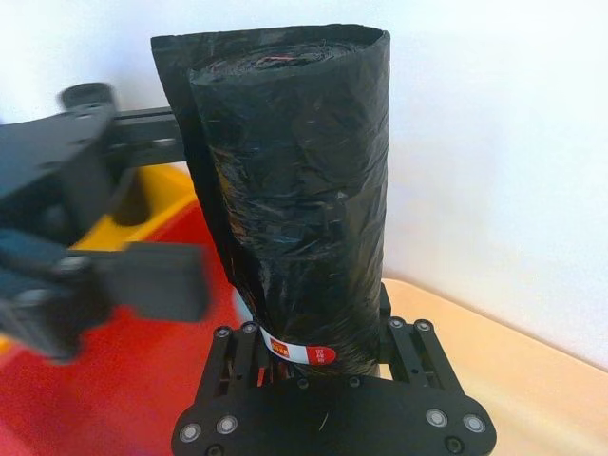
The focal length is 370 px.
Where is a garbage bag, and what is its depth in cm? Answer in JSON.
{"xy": [281, 108], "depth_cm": 7.2}
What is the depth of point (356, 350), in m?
0.127
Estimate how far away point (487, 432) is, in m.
0.093
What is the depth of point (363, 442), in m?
0.093
